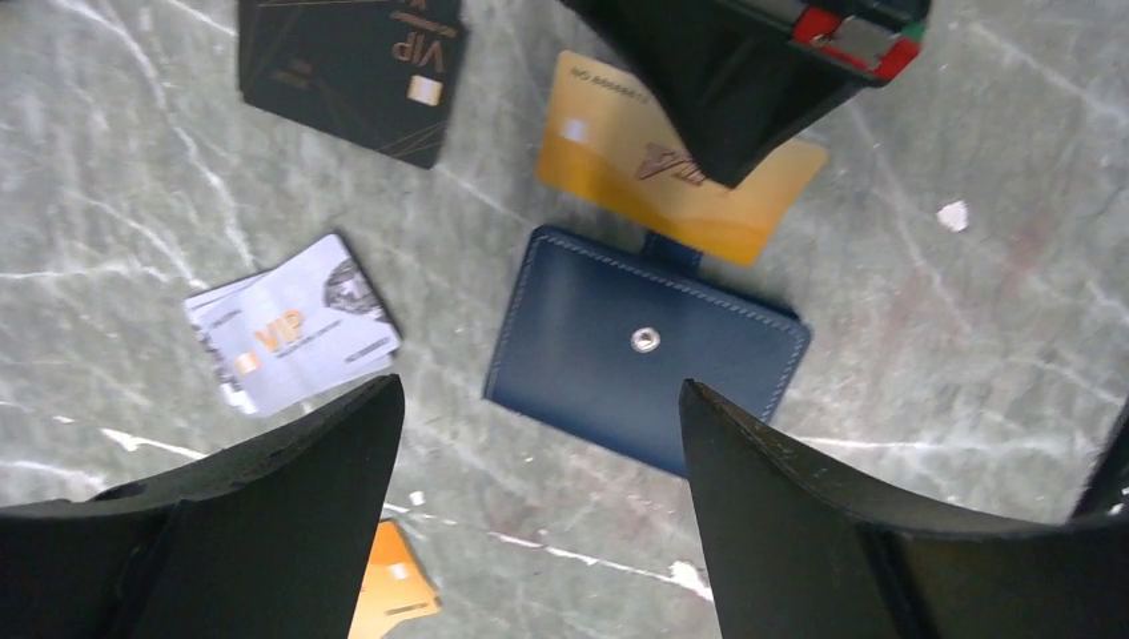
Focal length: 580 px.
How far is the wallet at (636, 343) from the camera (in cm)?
20.7
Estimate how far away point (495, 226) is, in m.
0.225
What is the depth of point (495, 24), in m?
0.205
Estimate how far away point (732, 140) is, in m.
0.162
